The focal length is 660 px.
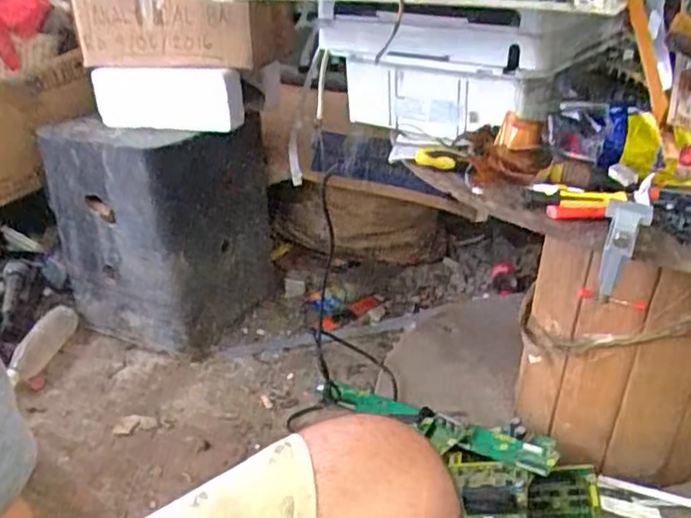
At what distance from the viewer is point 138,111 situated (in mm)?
1114

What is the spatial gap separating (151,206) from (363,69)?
1.505ft

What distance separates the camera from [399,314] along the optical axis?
1368 mm

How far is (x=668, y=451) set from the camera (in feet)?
3.014

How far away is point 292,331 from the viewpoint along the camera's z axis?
1.287m

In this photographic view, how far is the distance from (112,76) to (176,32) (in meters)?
0.147

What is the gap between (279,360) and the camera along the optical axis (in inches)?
47.67

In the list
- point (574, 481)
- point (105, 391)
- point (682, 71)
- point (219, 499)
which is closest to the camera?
point (219, 499)

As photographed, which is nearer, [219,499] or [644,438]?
[219,499]

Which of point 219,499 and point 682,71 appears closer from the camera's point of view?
point 219,499

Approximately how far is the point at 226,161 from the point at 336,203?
0.271 metres

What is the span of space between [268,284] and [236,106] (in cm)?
43.6

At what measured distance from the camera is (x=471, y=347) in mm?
1200

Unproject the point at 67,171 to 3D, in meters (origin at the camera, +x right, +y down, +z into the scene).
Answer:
(-0.472, -0.149, 1.112)

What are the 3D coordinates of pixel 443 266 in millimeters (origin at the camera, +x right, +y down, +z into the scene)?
(230, 17, 1544)

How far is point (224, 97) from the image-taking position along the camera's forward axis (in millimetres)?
1056

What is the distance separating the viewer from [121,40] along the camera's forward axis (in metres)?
1.050

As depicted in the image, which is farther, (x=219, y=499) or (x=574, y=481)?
(x=574, y=481)

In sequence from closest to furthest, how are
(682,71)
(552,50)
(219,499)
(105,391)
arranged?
(219,499), (682,71), (552,50), (105,391)

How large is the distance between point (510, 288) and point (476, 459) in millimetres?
630

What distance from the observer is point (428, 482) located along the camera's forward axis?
0.381 m

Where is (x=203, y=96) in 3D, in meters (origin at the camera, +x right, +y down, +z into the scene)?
(-0.231, -0.264, 1.064)

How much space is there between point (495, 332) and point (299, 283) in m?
0.437
